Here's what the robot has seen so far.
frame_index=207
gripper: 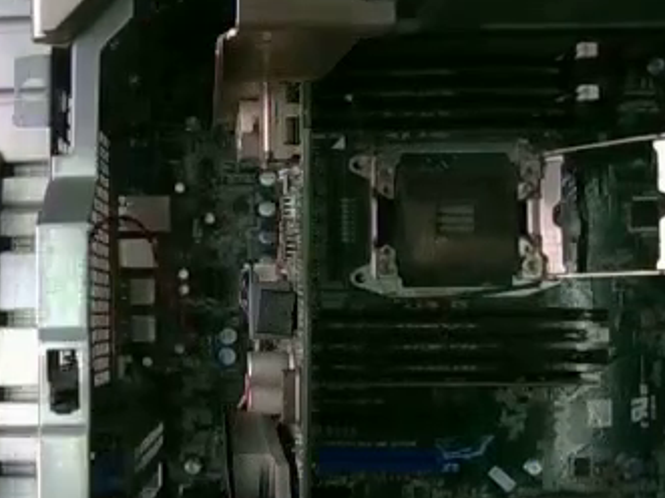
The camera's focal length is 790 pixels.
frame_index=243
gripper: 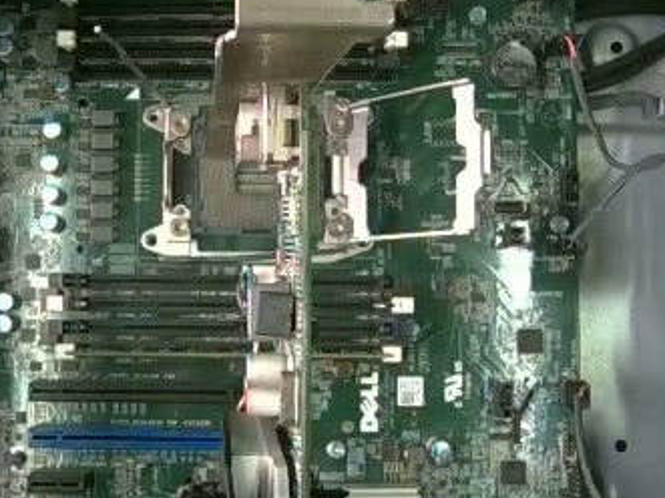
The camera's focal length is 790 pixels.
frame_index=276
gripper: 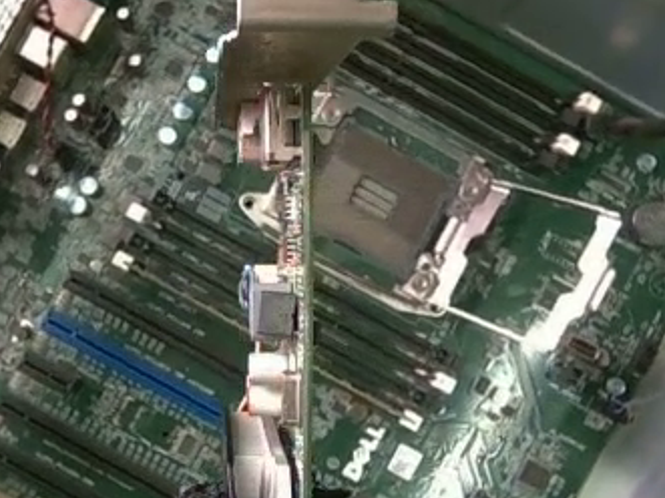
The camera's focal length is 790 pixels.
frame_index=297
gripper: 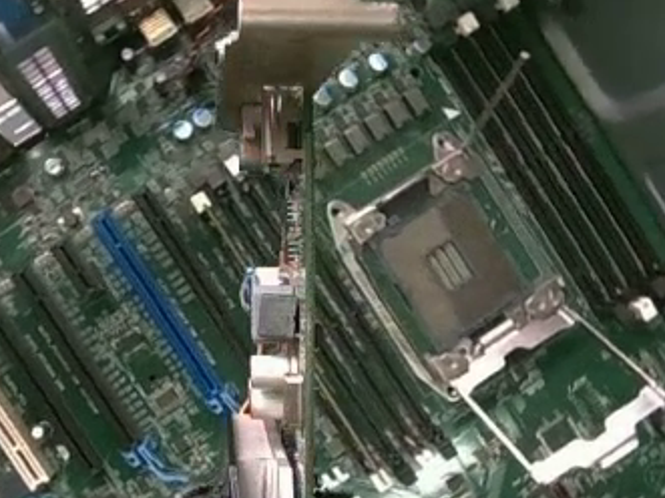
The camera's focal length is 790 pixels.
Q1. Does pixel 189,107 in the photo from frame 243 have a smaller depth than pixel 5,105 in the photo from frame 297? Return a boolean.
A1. false

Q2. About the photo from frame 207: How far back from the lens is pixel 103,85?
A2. 27 centimeters

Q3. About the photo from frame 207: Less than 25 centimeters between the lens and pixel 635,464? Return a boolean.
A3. false

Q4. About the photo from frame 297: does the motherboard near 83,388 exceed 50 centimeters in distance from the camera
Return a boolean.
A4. false

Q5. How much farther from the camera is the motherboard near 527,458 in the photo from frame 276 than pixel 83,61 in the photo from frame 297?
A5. 6 centimeters

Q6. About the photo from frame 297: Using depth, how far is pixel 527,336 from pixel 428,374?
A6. 4 centimeters

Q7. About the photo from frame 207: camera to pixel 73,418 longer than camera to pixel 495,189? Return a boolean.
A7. false

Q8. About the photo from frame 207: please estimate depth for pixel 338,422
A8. 39 centimeters

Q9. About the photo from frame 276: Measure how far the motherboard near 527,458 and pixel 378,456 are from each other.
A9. 7 centimeters

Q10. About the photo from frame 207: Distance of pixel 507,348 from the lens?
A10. 40 centimeters

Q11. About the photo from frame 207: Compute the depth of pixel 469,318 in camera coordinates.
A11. 40 centimeters

